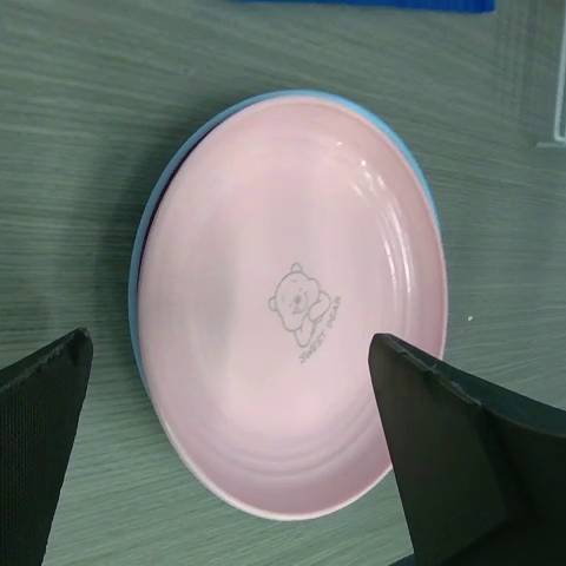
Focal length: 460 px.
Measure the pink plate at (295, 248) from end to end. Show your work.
True size: about 18.9 cm
Edge pixels: (292, 96), (292, 519)
Size in the image = 519 - 96 = 423 px
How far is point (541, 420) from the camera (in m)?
0.08
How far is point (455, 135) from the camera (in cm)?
32.6
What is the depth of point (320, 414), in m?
0.25
